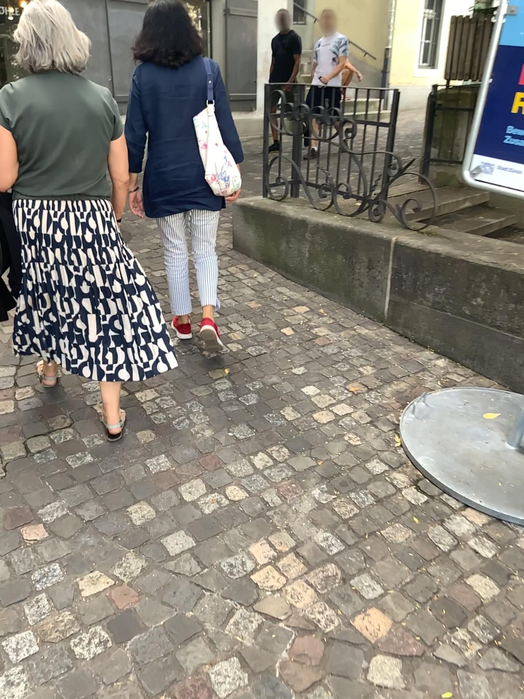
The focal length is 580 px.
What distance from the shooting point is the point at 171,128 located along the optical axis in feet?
8.96

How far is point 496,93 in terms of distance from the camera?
2.19m

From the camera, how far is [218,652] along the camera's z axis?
1.60 metres

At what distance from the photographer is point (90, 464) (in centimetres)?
229

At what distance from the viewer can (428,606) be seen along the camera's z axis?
177cm

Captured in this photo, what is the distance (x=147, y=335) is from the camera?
7.70ft

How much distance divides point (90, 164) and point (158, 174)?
68cm

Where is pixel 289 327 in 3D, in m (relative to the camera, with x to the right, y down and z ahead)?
(0.17, -0.09, 3.49)

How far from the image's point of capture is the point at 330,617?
1.72 metres

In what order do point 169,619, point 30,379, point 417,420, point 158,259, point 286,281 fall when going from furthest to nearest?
point 158,259
point 286,281
point 30,379
point 417,420
point 169,619

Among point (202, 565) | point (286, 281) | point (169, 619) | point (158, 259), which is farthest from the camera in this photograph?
point (158, 259)

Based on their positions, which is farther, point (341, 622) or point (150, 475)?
point (150, 475)

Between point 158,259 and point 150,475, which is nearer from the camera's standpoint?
point 150,475

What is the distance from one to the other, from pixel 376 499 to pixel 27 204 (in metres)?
1.72

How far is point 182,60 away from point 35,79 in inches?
31.2

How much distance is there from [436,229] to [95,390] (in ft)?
6.68

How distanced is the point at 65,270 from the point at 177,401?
817 mm

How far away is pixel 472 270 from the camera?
3.02 m

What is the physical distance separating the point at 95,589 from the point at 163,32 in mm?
2297

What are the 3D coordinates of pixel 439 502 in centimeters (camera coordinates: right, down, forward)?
(67, 61, 219)

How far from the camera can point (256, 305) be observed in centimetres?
374

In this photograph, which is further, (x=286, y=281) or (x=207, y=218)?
(x=286, y=281)

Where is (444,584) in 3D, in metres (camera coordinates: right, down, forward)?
(0.59, 0.77, 1.85)
